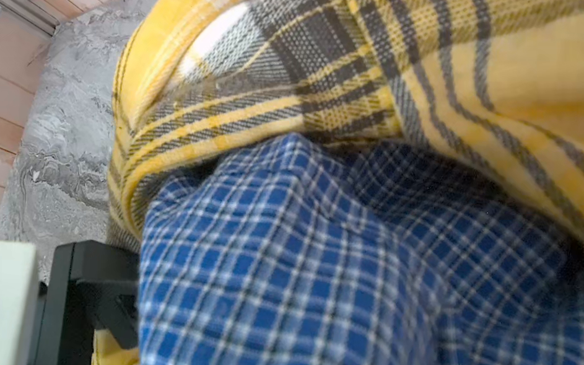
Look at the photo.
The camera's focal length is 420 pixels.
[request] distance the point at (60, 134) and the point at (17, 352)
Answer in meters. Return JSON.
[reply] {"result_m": 0.659}
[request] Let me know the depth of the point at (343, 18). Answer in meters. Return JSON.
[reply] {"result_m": 0.115}
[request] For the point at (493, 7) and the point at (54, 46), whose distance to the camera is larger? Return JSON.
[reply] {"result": "point at (54, 46)"}
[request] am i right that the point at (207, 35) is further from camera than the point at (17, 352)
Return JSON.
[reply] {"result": true}
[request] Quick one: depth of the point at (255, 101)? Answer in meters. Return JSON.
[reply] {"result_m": 0.108}
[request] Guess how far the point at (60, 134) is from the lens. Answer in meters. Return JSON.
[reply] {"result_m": 0.622}
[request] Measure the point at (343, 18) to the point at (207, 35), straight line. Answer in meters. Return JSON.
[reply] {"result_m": 0.040}
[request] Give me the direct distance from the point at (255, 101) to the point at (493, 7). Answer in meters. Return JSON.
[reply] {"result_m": 0.058}
